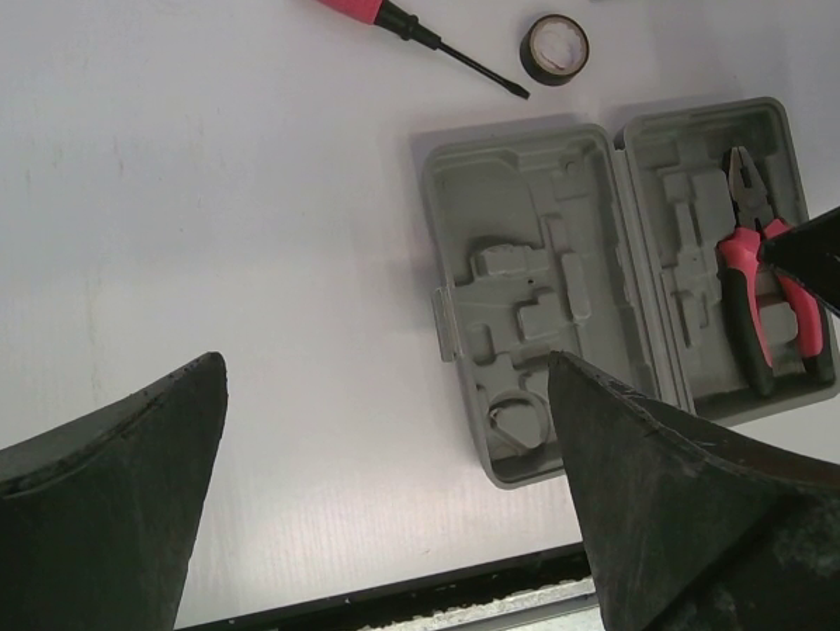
Operator: If a vertical line through the gripper splits the frame and I delete the piece holding the pliers near (757, 221), is it the left or right piece that gets deleted?
1. right
2. left
Robot: 1.
Operator: From this camera angle, which side of the pliers near (757, 221) should you avoid searching to find the small screwdriver near (370, 6): right or left?
1. right
2. left
Robot: 1.
Operator: If this image were displayed normally, would the part of the grey case near (576, 242) show up on the right or left half?
1. right
2. left
Robot: 1.
